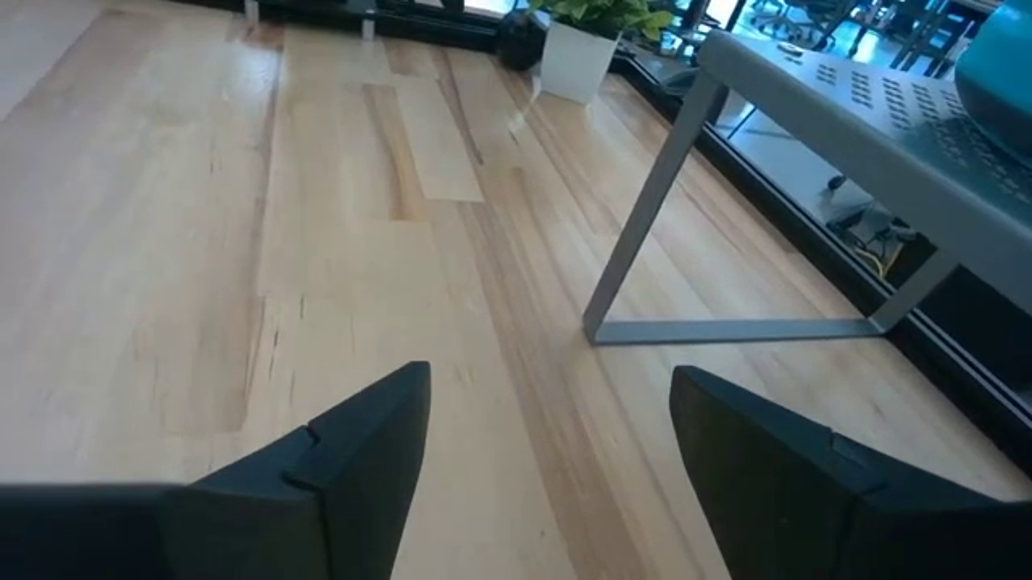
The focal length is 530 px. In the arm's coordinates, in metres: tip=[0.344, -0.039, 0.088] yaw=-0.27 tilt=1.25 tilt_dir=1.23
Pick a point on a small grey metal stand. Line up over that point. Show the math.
Small grey metal stand: pixel (879, 120)
Going straight down, the gripper lands: below the picture
Offset right in the picture ≈ 0.077 m
Offset up in the picture ≈ 0.064 m
Picture right, in the arm's axes = (cos(yaw), sin(yaw)) = (cos(-0.27), sin(-0.27)) = (0.964, -0.267)
Picture up, in the arm's axes = (-sin(yaw), cos(yaw)) = (0.267, 0.964)
Move = offset right × picture right + offset up × picture up = 0.077 × (0.964, -0.267) + 0.064 × (0.267, 0.964) = (0.091, 0.041) m
Goal = tip + move = (0.344, -0.039) + (0.091, 0.041) = (0.435, 0.002) m
Length of the move = √(0.091² + 0.041²) = 0.100 m
Lined up already (within 0.02 m)? 0.100 ≥ 0.02, so no
